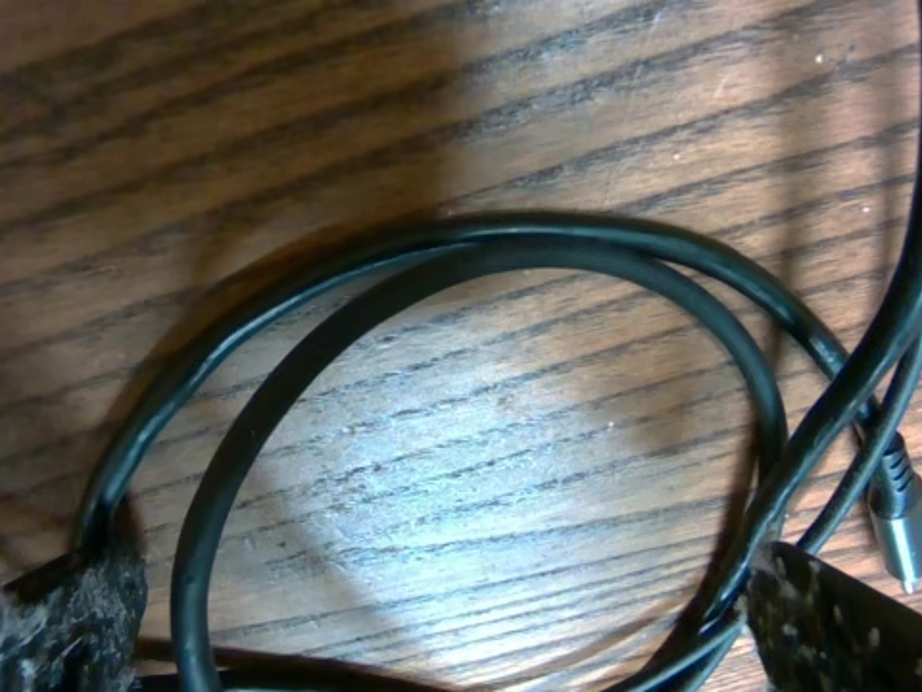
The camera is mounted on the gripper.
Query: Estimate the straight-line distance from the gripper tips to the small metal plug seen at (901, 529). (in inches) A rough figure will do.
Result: Around 4 inches.
